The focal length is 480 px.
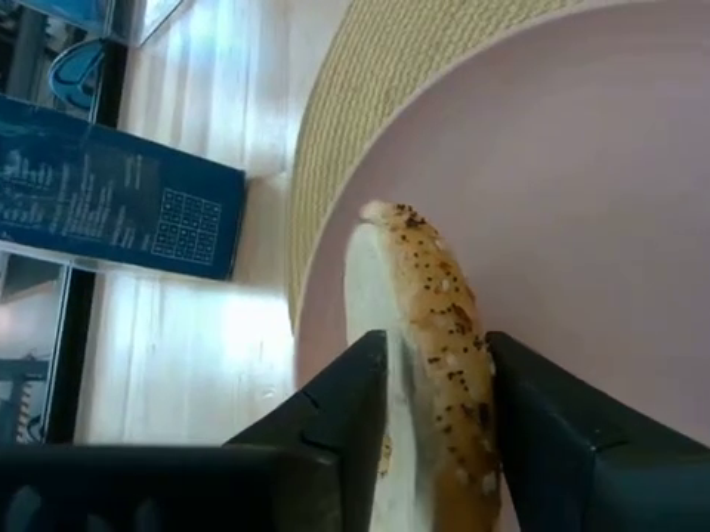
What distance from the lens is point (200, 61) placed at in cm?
40.9

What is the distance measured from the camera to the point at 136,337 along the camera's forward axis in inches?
14.99

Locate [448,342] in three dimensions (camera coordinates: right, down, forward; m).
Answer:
(0.018, 0.014, 0.088)

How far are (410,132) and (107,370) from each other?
343 mm

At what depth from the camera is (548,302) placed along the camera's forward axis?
140 millimetres

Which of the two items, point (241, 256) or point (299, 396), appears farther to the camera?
point (241, 256)

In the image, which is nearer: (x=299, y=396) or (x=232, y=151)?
(x=299, y=396)

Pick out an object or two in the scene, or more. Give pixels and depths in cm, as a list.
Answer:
- pink plate [661,222]: 12.8 cm

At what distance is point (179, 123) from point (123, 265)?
18.8cm

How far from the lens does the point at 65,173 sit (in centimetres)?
23.6

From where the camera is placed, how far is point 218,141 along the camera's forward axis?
1.166ft

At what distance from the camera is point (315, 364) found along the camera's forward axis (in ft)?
0.650

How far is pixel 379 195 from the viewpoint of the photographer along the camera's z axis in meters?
0.194

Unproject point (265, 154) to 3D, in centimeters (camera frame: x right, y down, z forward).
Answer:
(-5.5, -7.0, 30.7)

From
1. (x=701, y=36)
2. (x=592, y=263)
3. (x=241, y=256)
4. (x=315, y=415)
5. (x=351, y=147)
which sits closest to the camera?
(x=315, y=415)

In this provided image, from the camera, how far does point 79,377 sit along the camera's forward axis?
17.40 inches

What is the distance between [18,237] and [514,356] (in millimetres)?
226

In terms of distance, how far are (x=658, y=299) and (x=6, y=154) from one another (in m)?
0.259
